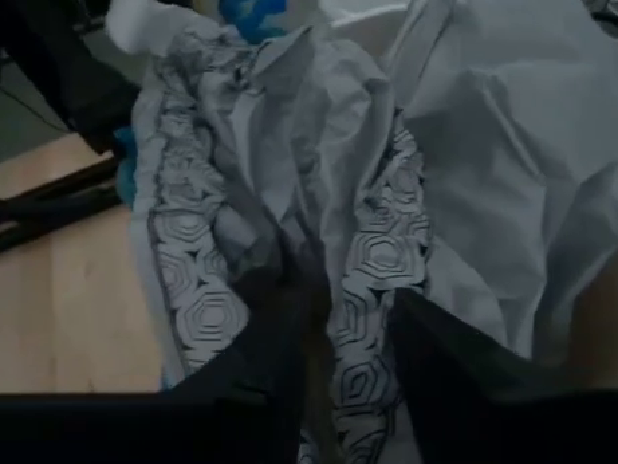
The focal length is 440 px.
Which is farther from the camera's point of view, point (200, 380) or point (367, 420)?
point (367, 420)

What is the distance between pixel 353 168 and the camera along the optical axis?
0.379 ft

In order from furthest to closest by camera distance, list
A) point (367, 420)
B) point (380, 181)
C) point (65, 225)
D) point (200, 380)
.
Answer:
1. point (65, 225)
2. point (380, 181)
3. point (367, 420)
4. point (200, 380)

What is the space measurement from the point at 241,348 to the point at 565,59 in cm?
16.7

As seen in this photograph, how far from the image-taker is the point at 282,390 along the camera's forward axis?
6.4 centimetres

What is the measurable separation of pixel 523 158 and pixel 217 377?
0.449ft

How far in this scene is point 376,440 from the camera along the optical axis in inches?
3.64

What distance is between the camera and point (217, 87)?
13.9cm

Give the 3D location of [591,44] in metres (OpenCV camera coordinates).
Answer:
(0.109, -0.072, 0.167)

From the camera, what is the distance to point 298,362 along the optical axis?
0.080 m

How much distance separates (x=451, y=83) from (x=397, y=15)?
9.0 centimetres

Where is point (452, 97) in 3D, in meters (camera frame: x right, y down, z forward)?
(0.056, -0.053, 0.171)

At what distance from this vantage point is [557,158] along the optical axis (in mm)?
155

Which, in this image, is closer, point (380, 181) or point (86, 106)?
point (380, 181)

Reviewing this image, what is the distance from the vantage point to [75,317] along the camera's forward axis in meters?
0.502

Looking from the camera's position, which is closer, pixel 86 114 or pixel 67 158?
pixel 86 114

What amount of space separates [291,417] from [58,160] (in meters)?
0.719

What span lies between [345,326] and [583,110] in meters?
0.129

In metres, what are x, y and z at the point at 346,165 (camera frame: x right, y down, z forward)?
(0.010, -0.018, 0.115)

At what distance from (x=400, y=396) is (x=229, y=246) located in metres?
0.060

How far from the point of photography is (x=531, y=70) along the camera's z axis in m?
0.162

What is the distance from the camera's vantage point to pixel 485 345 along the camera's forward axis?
0.072 m

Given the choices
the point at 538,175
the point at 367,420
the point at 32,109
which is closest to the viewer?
the point at 367,420
